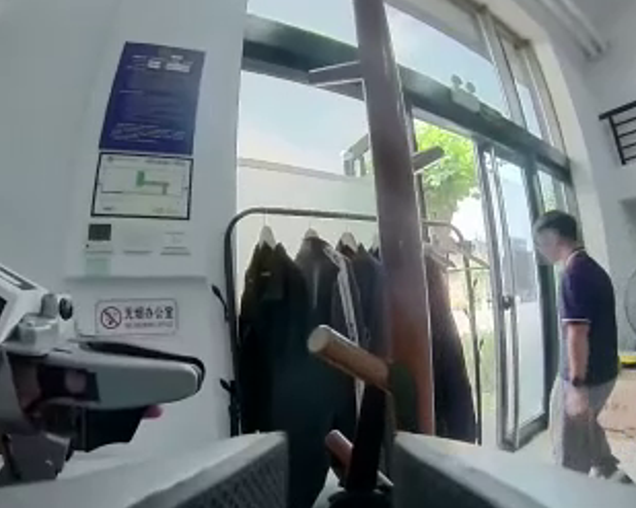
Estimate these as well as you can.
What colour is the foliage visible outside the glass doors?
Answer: Bright green.
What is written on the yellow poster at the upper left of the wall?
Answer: The poster is blue, not yellow.
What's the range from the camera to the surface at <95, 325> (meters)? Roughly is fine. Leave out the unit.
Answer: 0.8
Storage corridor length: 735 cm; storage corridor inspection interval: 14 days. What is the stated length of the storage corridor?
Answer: 735 cm.
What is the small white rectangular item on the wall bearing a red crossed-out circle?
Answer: It is a no-smoking sign.
